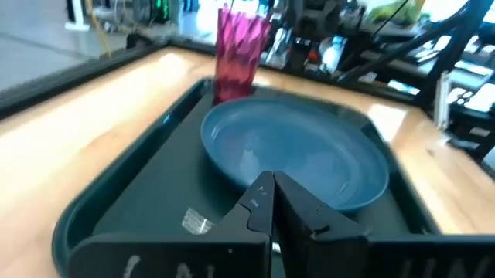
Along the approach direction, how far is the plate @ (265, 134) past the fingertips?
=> Something like 29.1 cm.
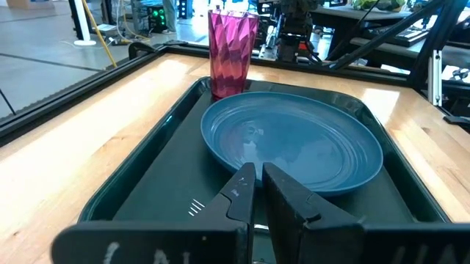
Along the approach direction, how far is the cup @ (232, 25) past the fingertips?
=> Something like 34.3 cm.
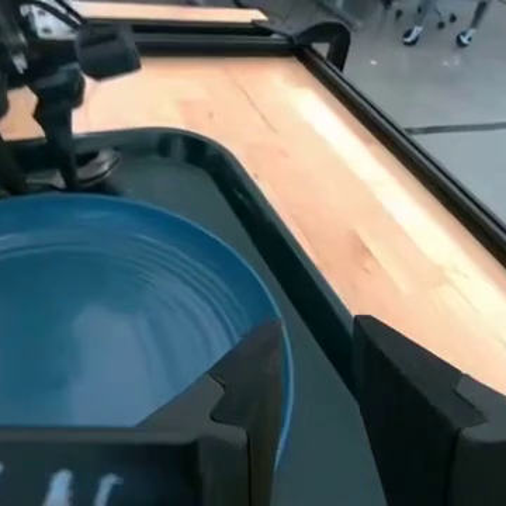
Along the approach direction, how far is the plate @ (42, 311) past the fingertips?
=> Something like 13.8 cm.
